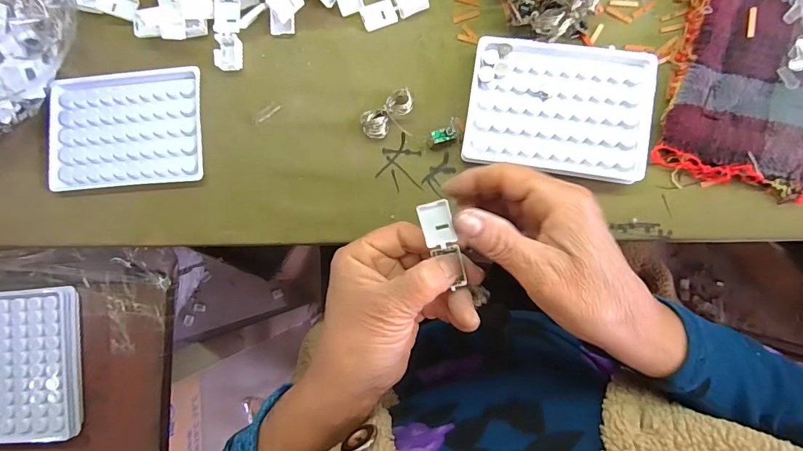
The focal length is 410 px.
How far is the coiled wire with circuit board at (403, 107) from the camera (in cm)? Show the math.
Edge pixels: (360, 120), (459, 129)
Physical size: about 7.7 cm
Size in the image = sqrt((459 - 360)^2 + (129 - 120)^2) = 99 px
Depth = focal length * physical size / size in the image = 410 * 7.7 / 99 = 31.9 cm
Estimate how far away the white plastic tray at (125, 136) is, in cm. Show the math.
Edge pixels: (48, 129), (201, 129)
Physical size: about 12.5 cm
Size in the image = 201 - 48 = 153 px
Depth = focal length * physical size / size in the image = 410 * 12.5 / 153 = 33.5 cm
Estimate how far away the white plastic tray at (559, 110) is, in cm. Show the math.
Edge pixels: (468, 96), (652, 121)
Physical size: about 13.9 cm
Size in the image = sqrt((652 - 468)^2 + (121 - 96)^2) = 186 px
Depth = focal length * physical size / size in the image = 410 * 13.9 / 186 = 30.6 cm
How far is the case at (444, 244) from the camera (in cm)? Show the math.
Edge pixels: (430, 202), (455, 290)
Physical size: about 5.6 cm
Size in the image = sqrt((455 - 430)^2 + (290 - 202)^2) = 91 px
Depth = focal length * physical size / size in the image = 410 * 5.6 / 91 = 25.2 cm
